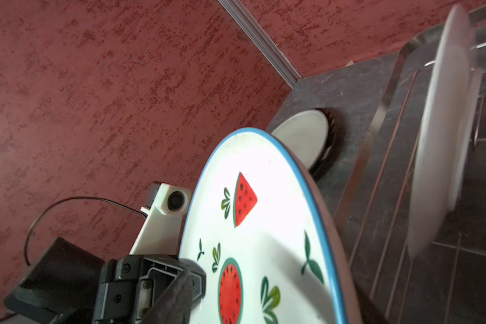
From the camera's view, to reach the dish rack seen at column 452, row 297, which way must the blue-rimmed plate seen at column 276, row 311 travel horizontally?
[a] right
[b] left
[a] right
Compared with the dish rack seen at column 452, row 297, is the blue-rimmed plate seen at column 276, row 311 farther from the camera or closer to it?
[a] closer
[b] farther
[a] closer
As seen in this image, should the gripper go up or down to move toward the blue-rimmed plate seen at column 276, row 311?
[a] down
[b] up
[a] down
